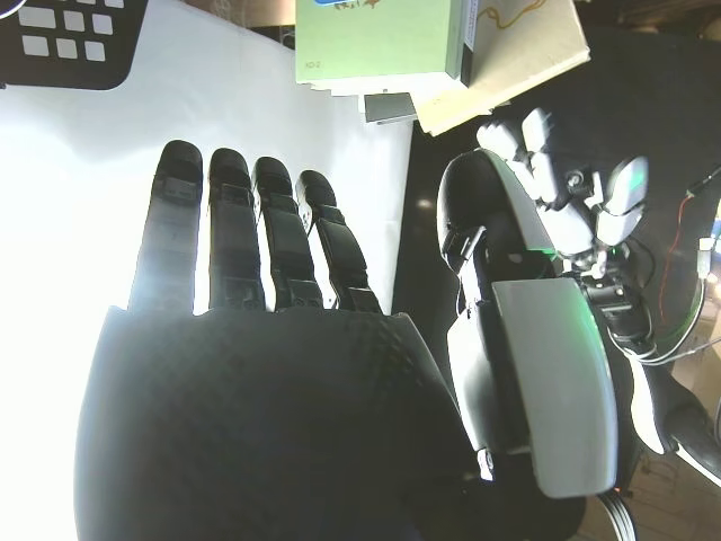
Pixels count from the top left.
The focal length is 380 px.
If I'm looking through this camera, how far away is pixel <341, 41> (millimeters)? 355 mm.
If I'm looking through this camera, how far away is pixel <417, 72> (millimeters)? 328 mm.
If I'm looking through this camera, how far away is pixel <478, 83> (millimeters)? 375 mm.
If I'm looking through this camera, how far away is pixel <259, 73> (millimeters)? 492 mm.
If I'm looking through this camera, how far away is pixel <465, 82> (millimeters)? 365 mm.
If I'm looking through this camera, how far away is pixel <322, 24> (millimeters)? 362 mm.
